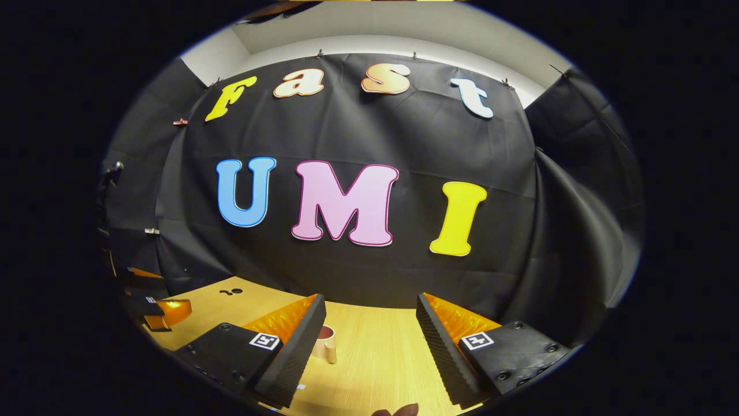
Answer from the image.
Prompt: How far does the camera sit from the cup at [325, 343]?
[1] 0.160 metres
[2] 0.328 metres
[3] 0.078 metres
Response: [2]

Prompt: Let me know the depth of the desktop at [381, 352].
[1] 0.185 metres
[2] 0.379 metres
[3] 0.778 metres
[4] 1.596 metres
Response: [2]

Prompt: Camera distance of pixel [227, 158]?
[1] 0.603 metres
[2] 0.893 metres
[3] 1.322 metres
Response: [1]

